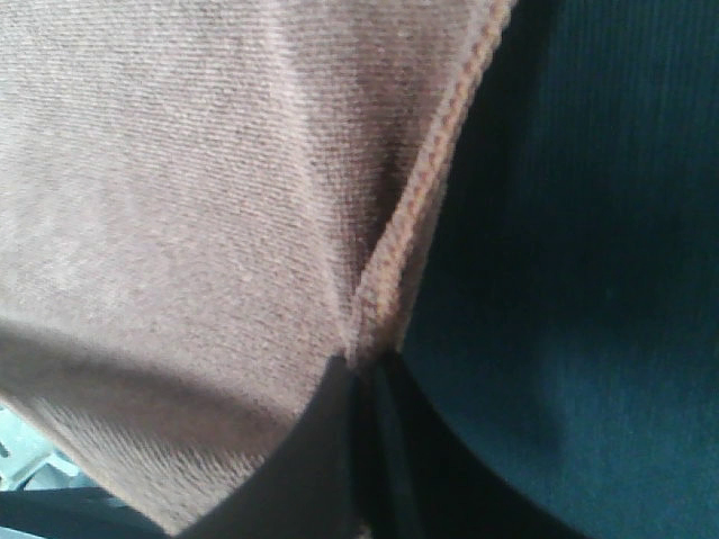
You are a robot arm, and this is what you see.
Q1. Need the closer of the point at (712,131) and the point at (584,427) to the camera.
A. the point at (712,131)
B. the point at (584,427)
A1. A. the point at (712,131)

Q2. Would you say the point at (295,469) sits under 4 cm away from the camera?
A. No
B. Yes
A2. A. No

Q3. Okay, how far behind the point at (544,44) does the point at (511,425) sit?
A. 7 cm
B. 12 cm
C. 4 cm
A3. C. 4 cm

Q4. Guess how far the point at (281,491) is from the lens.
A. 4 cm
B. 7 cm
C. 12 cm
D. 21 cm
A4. B. 7 cm

